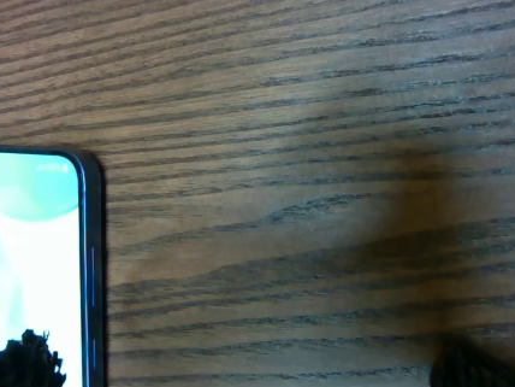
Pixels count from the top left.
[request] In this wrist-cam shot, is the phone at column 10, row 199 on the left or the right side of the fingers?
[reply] left
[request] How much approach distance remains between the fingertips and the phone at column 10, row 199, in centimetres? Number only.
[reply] 4.3
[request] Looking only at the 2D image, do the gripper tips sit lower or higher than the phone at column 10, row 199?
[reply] lower
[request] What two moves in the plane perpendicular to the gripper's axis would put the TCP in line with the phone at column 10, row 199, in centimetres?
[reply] 7.9 left; 2.4 up
